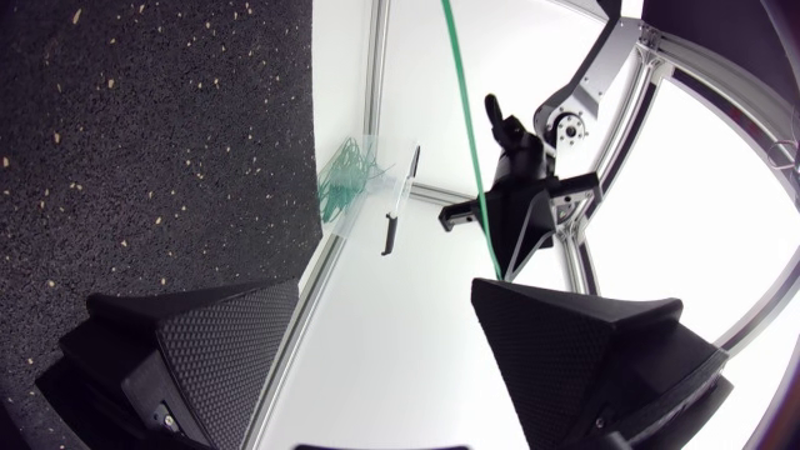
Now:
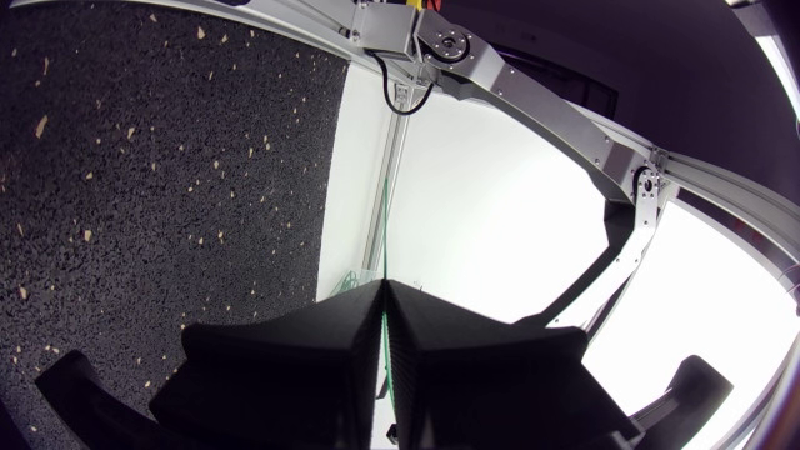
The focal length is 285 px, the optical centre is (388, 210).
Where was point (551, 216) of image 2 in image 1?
[544, 77]
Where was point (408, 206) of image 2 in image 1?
[401, 72]
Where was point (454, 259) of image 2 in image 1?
[452, 120]
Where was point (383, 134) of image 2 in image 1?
[366, 11]
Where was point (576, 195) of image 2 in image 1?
[568, 58]
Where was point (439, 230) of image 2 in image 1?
[434, 92]
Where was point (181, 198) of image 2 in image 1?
[183, 49]
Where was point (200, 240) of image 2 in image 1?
[200, 83]
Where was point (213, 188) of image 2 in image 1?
[207, 41]
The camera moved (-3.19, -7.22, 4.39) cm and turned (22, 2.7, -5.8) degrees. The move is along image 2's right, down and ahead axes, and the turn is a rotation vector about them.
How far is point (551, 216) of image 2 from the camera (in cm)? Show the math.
Same point in image 1: (544, 77)
Lens distortion: too large to triangulate
Estimated depth ≈ 68.9 cm
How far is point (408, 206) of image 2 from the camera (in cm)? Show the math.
Same point in image 1: (401, 72)
Lens distortion: too large to triangulate
Estimated depth ≈ 78.7 cm
